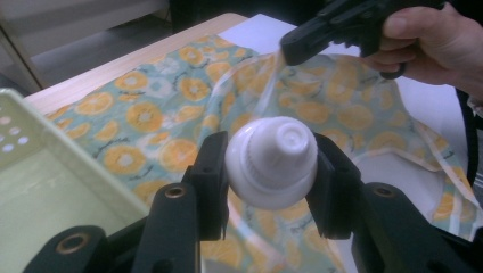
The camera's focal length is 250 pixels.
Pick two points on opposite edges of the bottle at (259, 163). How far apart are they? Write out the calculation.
True span ≈ 2.9 cm
Edge pixels: (226, 163), (316, 163)
Span in the image = 316 - 226 = 90 px
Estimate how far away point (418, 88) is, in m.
0.43
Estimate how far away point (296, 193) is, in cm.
8.1
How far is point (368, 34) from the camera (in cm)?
21.3
